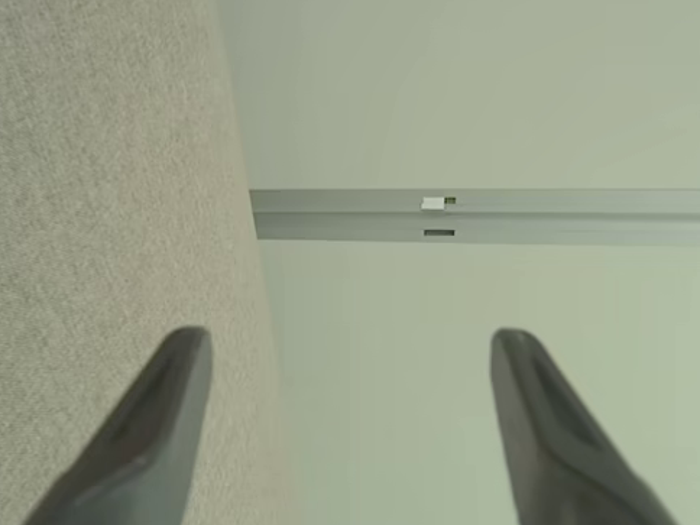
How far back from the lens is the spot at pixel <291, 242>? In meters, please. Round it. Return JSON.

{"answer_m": 0.84}

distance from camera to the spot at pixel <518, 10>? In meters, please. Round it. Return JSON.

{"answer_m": 0.66}

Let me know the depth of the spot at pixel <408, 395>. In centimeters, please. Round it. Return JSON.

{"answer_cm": 94}

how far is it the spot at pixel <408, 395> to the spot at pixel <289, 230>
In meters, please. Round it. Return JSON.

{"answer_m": 0.28}

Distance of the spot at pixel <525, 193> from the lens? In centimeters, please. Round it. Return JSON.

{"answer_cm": 76}

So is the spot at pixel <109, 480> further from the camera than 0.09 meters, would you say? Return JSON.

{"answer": false}

